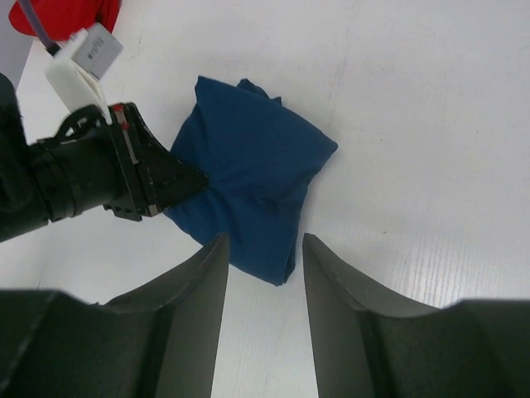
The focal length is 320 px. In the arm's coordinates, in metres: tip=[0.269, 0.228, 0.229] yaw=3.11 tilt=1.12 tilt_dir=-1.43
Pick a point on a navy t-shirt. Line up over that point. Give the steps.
Navy t-shirt: at (252, 174)
Spot straight below the gripper: (331, 255)
Gap right in the picture: about -0.071 m
Gap up in the picture: about 0.083 m
Picture right, in the arm's axes = (cos(yaw), sin(yaw)) = (cos(3.11), sin(3.11)) = (-1.000, 0.032)
Picture up, in the arm's axes = (-sin(yaw), cos(yaw)) = (-0.032, -1.000)
Move = gap right * picture right + gap up * picture up = -0.071 * (-1.000, 0.032) + 0.083 * (-0.032, -1.000) = (0.068, -0.085) m
New position = tip + move = (0.269, 0.228) + (0.068, -0.085) = (0.337, 0.143) m
Length of the move = sqrt(0.068^2 + (-0.085)^2) = 0.109 m
Lined up before moving (within 0.02 m)? 0.109 >= 0.02, so no
